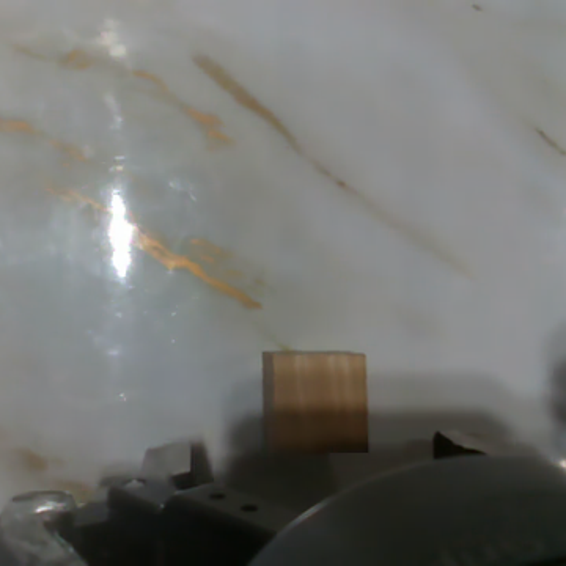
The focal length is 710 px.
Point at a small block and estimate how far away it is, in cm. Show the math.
Pixel: (316, 400)
Edges: (315, 352), (315, 453)
Size in pixels = 453 - 352 = 101 px
Real size ≈ 3.1 cm
Distance from the camera = focal length · real size / size in pixels = 710 · 3.1 / 101 = 21.8 cm
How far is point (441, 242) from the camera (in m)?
0.256
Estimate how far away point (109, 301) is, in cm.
25.2
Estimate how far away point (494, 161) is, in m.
0.259
